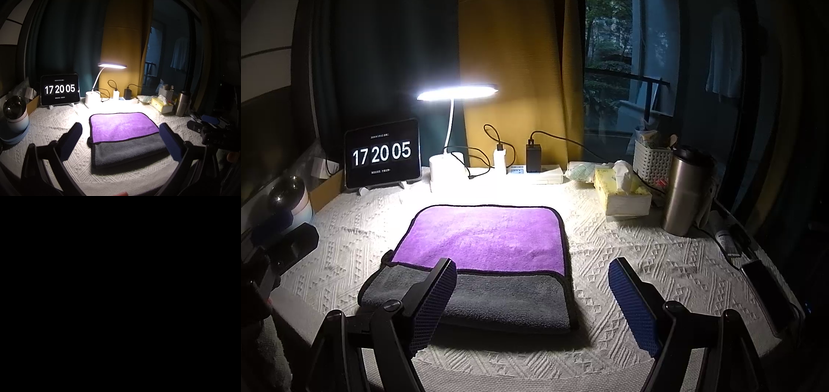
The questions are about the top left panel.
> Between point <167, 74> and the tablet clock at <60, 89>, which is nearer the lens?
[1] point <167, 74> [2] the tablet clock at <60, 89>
2
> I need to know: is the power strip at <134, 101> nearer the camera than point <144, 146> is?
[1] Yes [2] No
2
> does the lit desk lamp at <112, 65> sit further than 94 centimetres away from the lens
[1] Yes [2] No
2
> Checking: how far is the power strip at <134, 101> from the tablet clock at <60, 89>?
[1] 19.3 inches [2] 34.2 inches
1
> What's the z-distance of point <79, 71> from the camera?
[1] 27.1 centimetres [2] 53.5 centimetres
2
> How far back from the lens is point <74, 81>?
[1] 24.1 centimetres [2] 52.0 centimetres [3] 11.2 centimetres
2
